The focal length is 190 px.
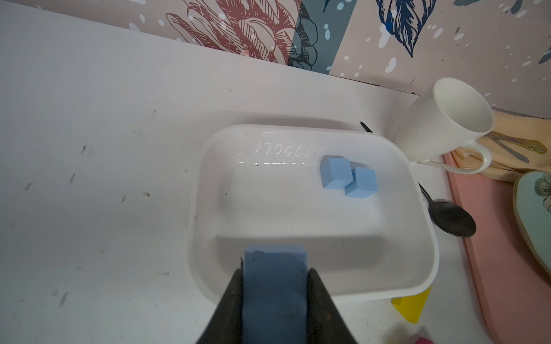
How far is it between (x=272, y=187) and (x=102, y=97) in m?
0.265

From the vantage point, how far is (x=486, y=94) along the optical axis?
1.382 feet

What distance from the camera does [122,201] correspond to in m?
0.223

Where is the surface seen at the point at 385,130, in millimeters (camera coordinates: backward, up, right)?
(-337, 62, 194)

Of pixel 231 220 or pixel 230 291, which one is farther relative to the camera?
pixel 231 220

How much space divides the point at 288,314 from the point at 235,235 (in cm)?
15.7

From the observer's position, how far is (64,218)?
206 mm

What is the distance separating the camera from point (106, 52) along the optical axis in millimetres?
300

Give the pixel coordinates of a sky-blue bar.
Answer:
(274, 283)

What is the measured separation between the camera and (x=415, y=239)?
0.215 m

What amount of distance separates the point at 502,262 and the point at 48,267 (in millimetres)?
550

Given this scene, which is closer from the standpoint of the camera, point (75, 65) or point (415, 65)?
point (75, 65)

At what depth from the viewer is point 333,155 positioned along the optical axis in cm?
26.4

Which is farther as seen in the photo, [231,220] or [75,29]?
[75,29]

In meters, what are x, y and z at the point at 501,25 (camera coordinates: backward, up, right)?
(-0.315, 0.218, 0.371)

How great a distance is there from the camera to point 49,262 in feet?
0.624

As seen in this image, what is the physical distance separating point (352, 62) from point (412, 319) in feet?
1.275

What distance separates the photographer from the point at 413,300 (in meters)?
0.224
